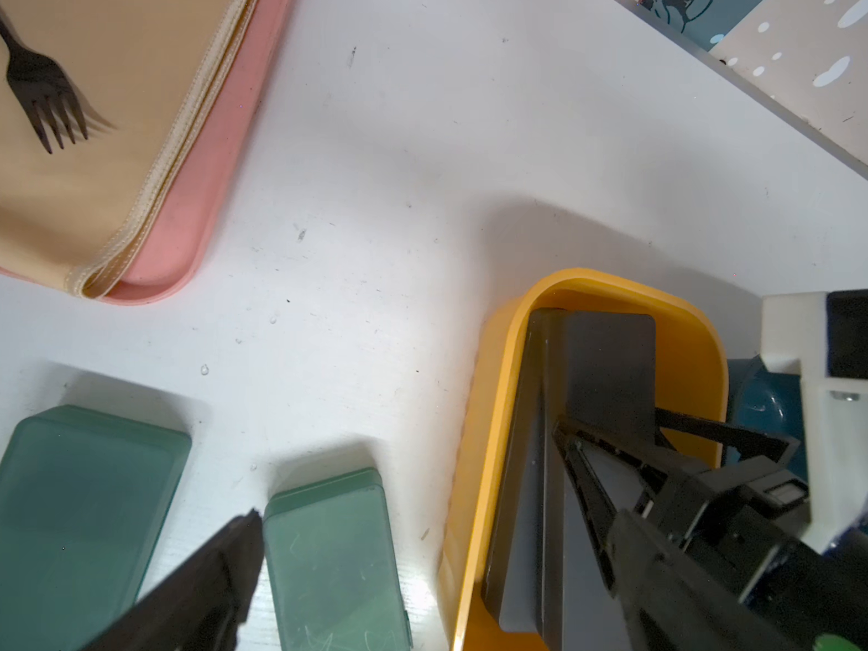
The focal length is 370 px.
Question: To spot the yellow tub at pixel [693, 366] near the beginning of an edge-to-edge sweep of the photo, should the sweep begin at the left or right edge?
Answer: Right.

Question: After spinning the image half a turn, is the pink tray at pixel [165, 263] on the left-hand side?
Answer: No.

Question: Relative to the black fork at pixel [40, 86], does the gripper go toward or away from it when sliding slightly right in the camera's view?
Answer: Away from.

